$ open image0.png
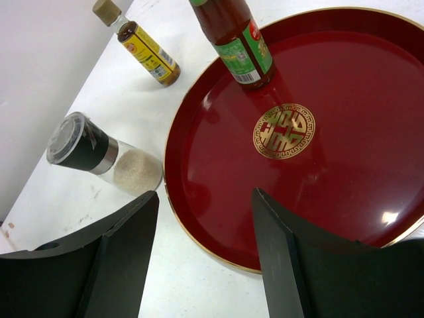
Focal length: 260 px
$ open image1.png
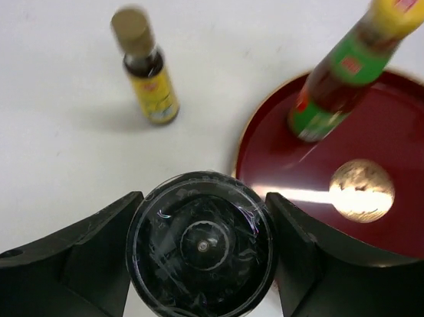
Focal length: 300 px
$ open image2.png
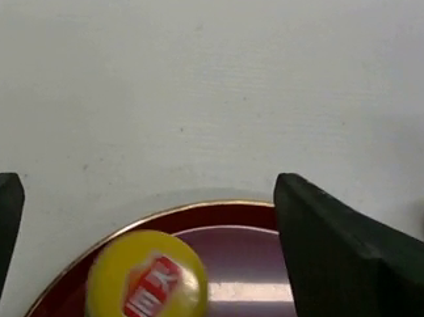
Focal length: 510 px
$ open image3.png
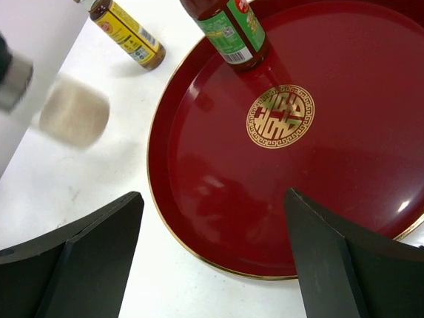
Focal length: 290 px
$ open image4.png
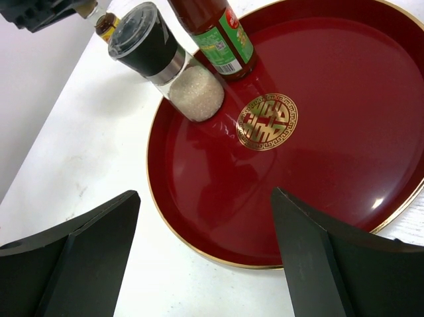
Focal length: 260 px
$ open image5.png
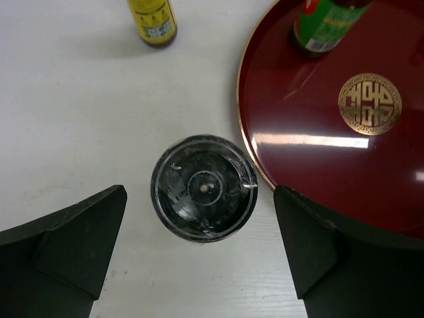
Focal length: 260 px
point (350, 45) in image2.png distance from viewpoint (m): 0.420
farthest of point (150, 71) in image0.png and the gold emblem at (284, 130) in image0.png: point (150, 71) in image0.png
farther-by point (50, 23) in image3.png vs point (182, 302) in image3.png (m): 0.411
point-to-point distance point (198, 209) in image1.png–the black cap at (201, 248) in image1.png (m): 0.015
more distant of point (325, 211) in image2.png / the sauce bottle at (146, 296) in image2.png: sauce bottle at (146, 296) in image2.png
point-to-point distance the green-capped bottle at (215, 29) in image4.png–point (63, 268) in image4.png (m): 0.254
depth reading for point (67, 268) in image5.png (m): 0.090
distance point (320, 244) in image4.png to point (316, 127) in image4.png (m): 0.190
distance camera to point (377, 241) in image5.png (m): 0.068
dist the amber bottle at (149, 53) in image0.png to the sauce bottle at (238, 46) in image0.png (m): 0.175
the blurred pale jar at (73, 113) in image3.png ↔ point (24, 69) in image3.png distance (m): 0.056
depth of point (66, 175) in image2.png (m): 0.341
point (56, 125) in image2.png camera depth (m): 0.352
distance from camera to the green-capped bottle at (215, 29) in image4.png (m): 0.262
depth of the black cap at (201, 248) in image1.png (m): 0.110
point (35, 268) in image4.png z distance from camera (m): 0.063
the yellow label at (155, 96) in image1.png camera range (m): 0.291
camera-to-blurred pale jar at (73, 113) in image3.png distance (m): 0.284
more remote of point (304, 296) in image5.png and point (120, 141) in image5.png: point (120, 141) in image5.png
